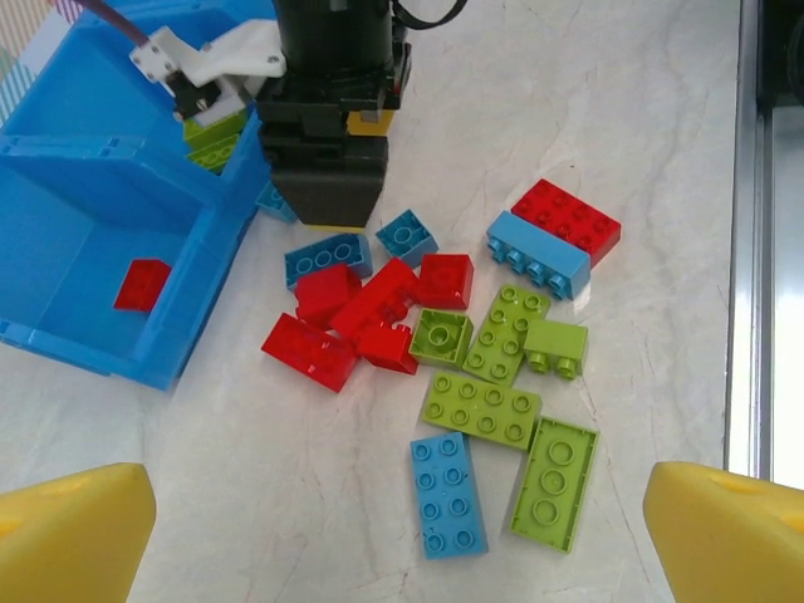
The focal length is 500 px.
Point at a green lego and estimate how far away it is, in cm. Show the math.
Location: (495, 357)
Opposite edges: (485, 379), (527, 290)
Apparent span = sqrt((527 - 485)**2 + (379 - 290)**2) = 98 px
Real span ~ 6.3 cm
Depth = focal length * real span / apparent span = 500 * 6.3 / 98 = 32.1 cm
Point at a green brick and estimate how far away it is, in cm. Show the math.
Location: (562, 451)
Opposite edges: (539, 542), (570, 424)
Apparent span = sqrt((570 - 539)**2 + (542 - 424)**2) = 122 px
Real span ~ 6.4 cm
Depth = focal length * real span / apparent span = 500 * 6.4 / 122 = 26.2 cm
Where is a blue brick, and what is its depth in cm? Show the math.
Location: (454, 533)
Opposite edges: (435, 438), (457, 555)
Apparent span = sqrt((457 - 435)**2 + (555 - 438)**2) = 119 px
Real span ~ 6.2 cm
Depth = focal length * real span / apparent span = 500 * 6.2 / 119 = 26.1 cm
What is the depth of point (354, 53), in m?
0.233
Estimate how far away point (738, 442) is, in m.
0.250
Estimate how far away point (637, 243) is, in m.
0.312
